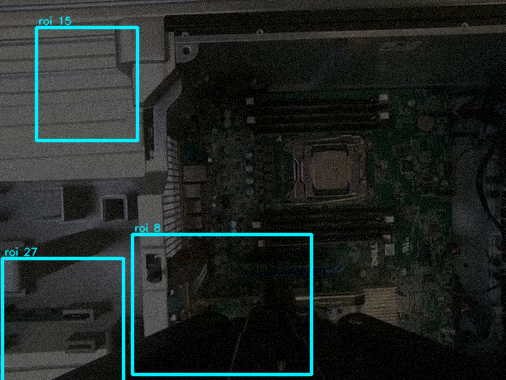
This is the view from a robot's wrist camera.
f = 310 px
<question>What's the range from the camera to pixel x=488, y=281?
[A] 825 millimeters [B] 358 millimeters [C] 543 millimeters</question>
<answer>B</answer>
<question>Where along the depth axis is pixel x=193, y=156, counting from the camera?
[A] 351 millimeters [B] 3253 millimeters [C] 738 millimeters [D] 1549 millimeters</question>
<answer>A</answer>
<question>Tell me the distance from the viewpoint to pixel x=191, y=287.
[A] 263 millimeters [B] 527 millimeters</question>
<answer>A</answer>
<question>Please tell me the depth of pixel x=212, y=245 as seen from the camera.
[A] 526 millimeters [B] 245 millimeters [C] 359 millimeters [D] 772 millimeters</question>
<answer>C</answer>
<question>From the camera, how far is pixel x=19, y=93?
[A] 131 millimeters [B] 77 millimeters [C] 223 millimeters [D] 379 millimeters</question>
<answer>D</answer>
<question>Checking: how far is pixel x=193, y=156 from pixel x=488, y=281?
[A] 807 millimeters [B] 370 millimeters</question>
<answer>B</answer>
